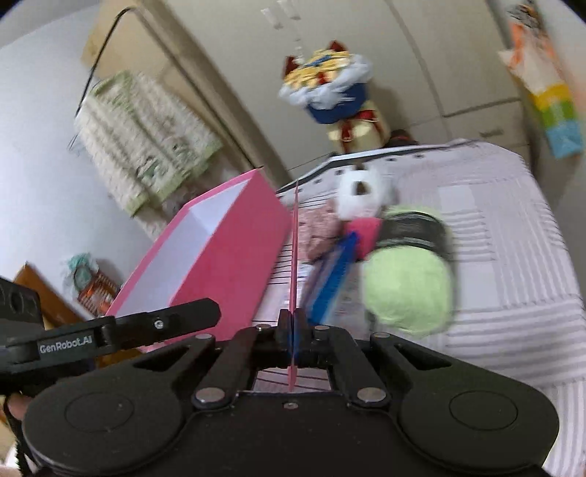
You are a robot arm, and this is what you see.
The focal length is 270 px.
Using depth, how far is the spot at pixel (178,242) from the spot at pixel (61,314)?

The distance is about 1282 mm.

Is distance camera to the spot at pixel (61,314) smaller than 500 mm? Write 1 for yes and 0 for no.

0

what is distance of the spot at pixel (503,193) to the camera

250 mm, roughly.

